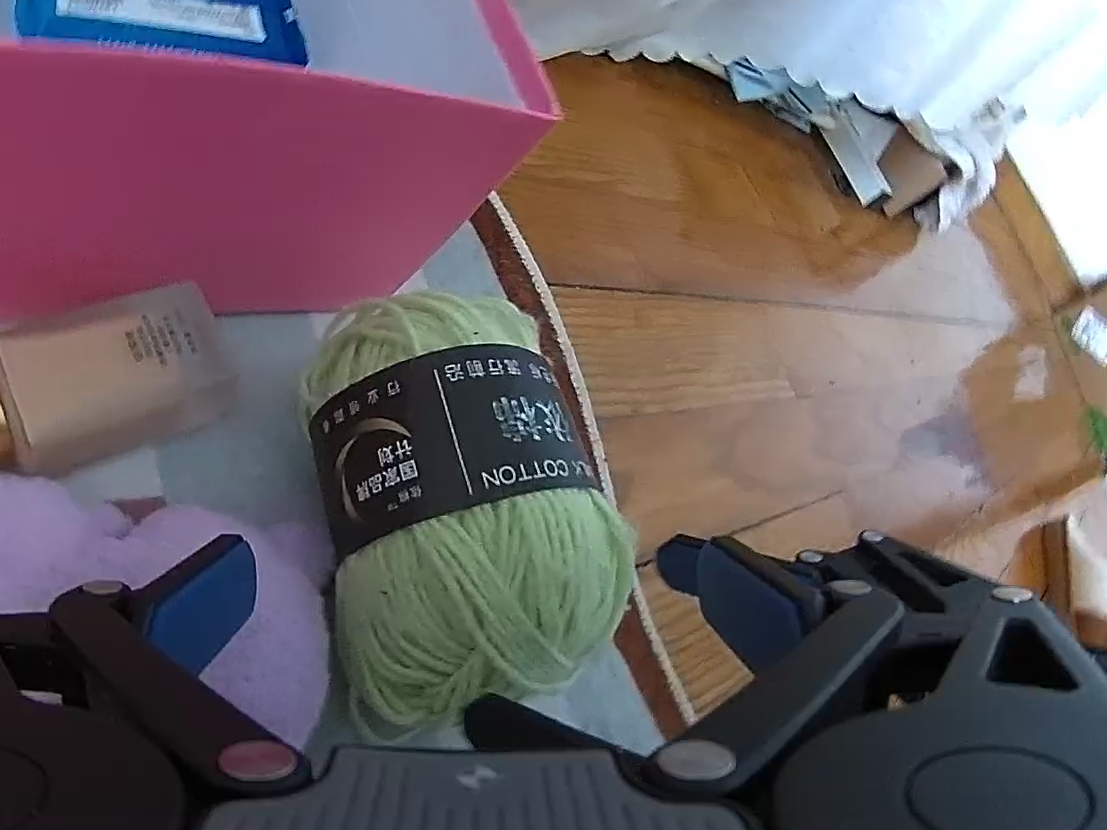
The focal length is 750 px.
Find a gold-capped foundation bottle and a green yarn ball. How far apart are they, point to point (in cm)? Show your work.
Gold-capped foundation bottle: at (103, 393), depth ≈ 17.6 cm
Green yarn ball: at (464, 534), depth ≈ 17.5 cm
Difference in the image plane ≈ 9.9 cm
Depth difference = 17.6 - 17.5 = 0.1 cm
Straight-line distance = √(difference in the image plane² + depth difference²) = √(9.9² + 0.1²) = 9.9 cm
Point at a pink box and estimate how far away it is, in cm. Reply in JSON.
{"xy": [63, 193], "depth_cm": 15.5}
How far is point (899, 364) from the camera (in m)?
0.592
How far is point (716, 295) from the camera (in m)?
0.444
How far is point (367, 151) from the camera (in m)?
0.184
